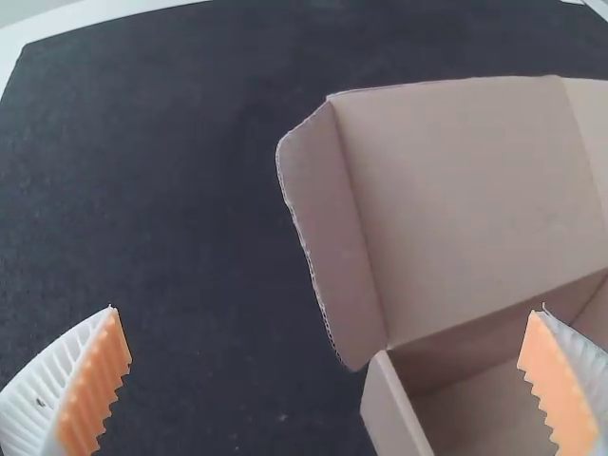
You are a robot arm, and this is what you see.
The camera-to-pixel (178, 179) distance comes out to 44.5 cm.
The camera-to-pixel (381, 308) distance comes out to 24.8 cm.
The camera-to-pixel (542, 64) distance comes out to 62.5 cm.
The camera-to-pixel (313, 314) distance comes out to 36.4 cm.
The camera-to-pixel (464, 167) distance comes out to 26.9 cm.
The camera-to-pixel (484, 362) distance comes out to 32.5 cm.
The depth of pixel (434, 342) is 26.4 cm.
